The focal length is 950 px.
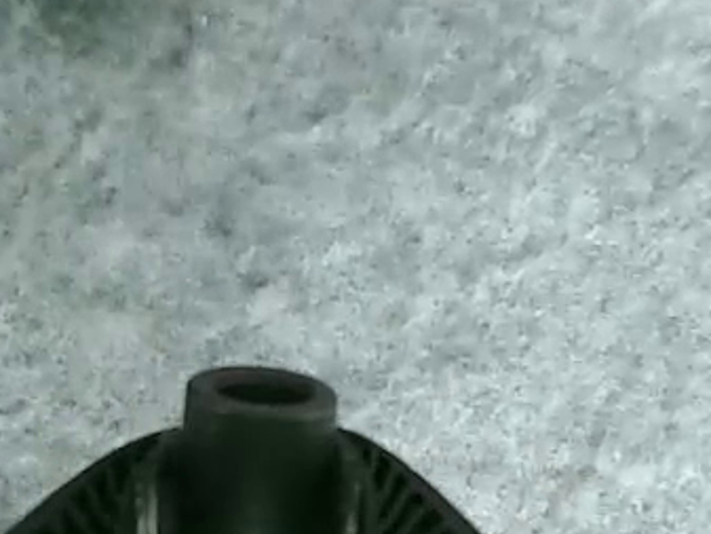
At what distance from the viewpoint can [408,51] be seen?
0.212 meters

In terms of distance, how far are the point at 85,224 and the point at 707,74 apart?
0.144 meters

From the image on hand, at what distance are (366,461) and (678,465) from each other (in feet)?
0.450

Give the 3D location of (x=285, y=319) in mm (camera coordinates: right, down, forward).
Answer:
(-16, 12, 219)

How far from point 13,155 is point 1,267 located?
26mm

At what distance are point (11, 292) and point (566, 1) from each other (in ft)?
0.460

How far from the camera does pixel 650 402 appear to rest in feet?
0.757

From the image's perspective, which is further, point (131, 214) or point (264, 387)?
point (131, 214)

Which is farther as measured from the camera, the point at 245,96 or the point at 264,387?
the point at 245,96

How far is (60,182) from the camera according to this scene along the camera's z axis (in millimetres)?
210

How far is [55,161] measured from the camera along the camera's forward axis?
209mm

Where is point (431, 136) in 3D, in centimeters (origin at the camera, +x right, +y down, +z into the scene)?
(1.7, -2.9, 21.6)

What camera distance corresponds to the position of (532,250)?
22.2 centimetres

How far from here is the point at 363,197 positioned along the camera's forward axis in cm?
21.6

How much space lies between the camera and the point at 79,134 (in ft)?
0.685

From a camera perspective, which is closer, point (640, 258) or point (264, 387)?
point (264, 387)

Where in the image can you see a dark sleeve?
(247, 516)

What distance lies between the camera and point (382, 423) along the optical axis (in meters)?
0.225
